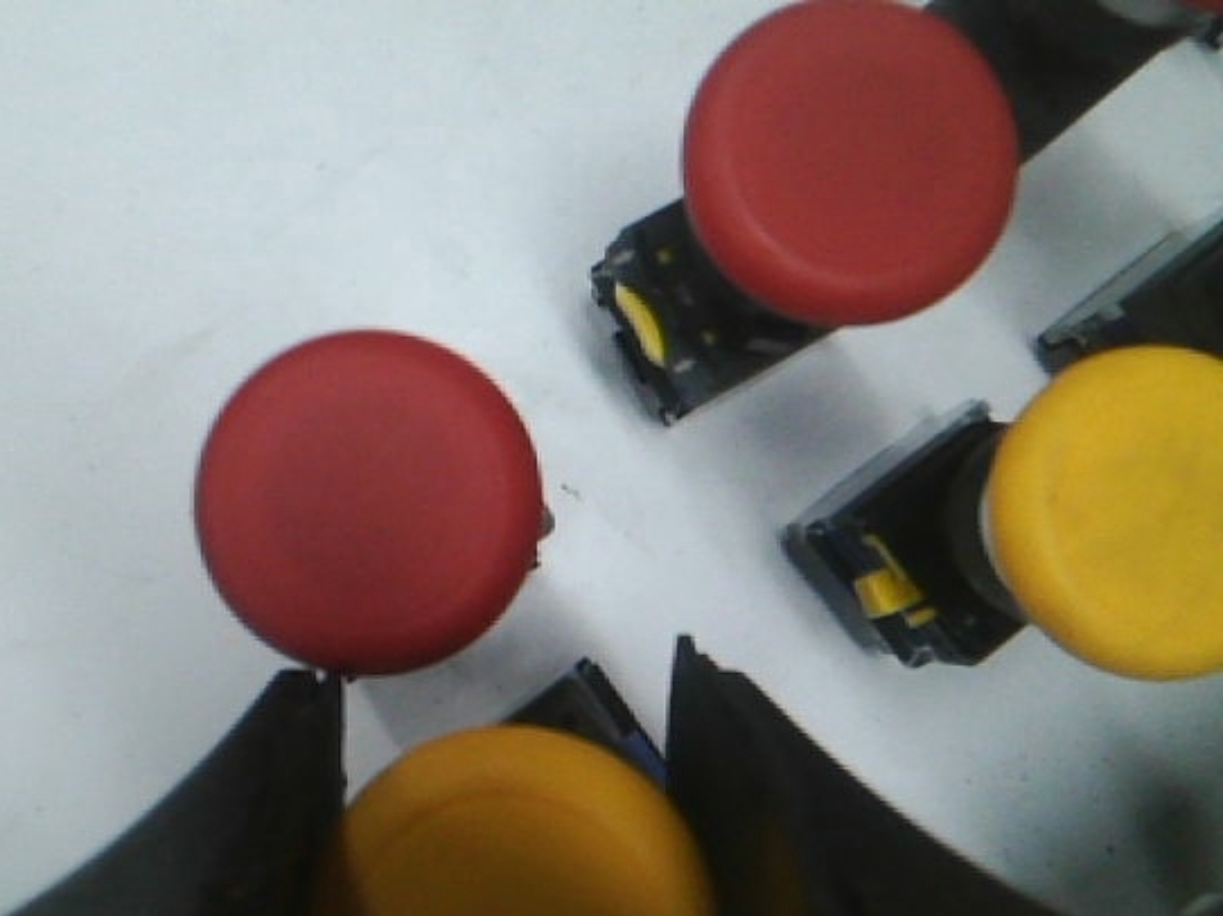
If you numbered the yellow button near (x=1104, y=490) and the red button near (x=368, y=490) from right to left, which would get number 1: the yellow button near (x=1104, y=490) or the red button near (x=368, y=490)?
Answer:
The yellow button
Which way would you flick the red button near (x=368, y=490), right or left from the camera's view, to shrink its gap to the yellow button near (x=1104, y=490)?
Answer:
Right
